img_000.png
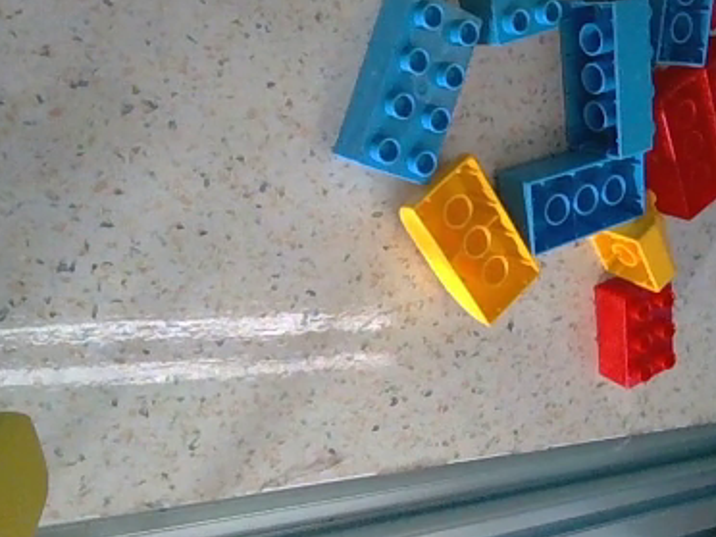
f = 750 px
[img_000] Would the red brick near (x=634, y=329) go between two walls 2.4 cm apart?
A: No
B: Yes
A

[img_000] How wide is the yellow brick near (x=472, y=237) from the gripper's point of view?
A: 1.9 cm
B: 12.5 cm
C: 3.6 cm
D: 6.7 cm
C

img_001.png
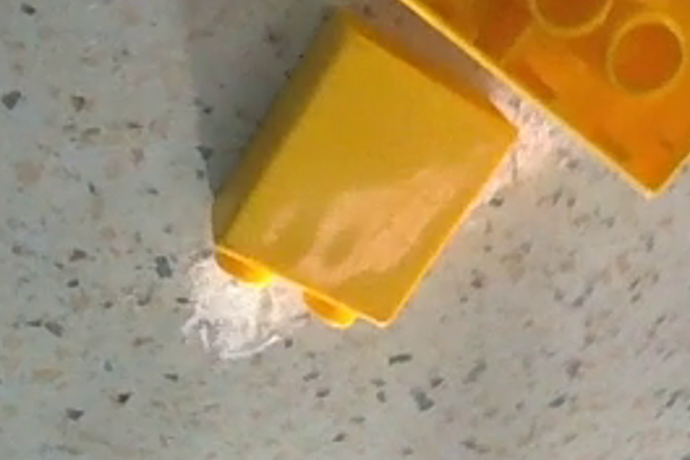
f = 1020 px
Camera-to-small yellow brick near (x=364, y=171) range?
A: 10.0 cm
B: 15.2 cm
B

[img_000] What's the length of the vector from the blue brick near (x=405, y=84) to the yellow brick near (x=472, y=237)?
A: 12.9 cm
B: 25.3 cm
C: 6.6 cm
C

